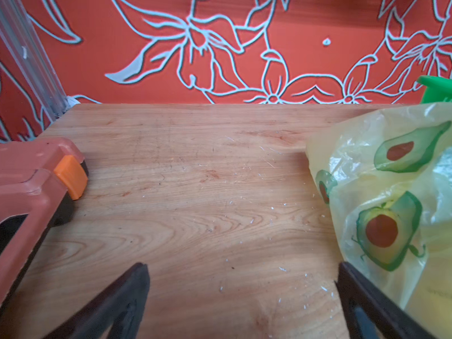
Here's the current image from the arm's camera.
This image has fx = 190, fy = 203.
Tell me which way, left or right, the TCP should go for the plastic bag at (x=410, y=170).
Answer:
right
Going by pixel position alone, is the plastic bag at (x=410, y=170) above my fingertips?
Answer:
yes
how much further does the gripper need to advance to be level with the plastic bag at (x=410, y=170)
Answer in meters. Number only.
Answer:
0.078
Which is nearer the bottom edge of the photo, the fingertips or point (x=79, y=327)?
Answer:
point (x=79, y=327)
